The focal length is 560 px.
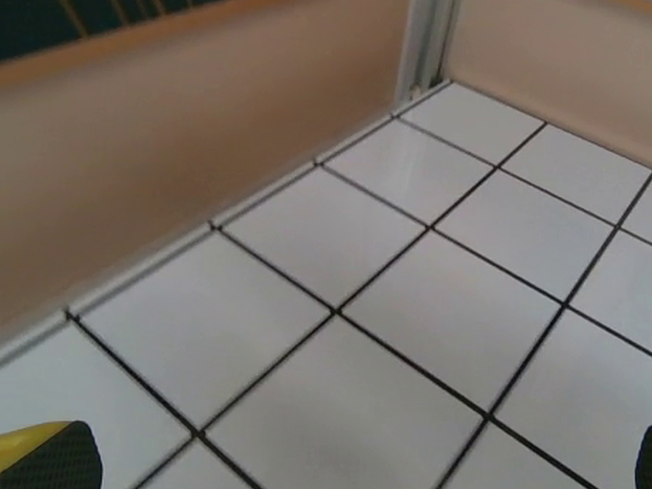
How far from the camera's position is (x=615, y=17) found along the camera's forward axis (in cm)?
44.6

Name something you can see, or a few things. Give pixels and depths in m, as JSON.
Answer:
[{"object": "white tiled table", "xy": [377, 329], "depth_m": 0.314}]

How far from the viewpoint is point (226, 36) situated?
370 millimetres

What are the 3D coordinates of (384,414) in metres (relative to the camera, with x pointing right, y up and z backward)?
(0.029, -0.084, -0.275)

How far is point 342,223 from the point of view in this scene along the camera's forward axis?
1.238 feet

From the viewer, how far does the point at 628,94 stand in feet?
1.528

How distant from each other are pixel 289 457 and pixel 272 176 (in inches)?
8.64

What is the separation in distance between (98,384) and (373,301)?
5.96 inches

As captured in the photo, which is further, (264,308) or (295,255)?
(295,255)

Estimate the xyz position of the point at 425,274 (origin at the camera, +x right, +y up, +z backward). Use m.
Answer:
(0.063, -0.019, -0.347)

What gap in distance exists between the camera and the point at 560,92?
1.654 feet

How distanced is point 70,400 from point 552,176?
36.6cm

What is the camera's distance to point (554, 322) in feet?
1.067

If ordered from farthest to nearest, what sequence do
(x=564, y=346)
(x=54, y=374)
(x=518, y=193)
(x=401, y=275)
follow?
(x=518, y=193)
(x=401, y=275)
(x=564, y=346)
(x=54, y=374)

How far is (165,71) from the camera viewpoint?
1.131 ft

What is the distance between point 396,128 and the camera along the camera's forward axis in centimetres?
47.1

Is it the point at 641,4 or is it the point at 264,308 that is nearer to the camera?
the point at 264,308

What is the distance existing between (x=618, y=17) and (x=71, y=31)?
0.407 meters
